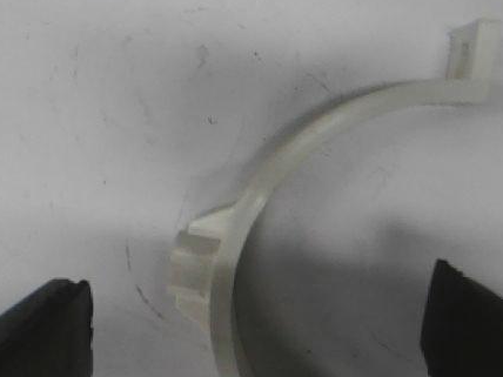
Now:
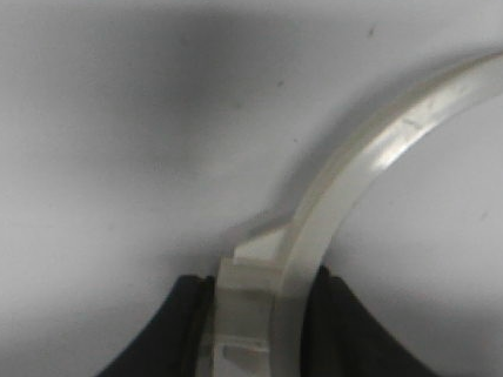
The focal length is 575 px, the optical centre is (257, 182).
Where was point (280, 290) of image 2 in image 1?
moved
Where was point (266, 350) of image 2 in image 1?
moved
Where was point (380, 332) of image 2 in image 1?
on the gripper
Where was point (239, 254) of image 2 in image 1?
moved
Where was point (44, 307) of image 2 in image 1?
out of view
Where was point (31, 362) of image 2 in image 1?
out of view
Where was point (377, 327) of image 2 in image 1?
on the gripper
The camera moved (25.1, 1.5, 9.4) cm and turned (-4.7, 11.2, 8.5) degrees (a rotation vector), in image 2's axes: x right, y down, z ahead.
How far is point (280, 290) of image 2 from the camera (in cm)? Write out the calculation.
Match in image 1: it moved, so can't triangulate
Estimated depth ≈ 11.8 cm
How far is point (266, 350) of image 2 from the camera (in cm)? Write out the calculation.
Match in image 1: it moved, so can't triangulate
Estimated depth ≈ 12.4 cm
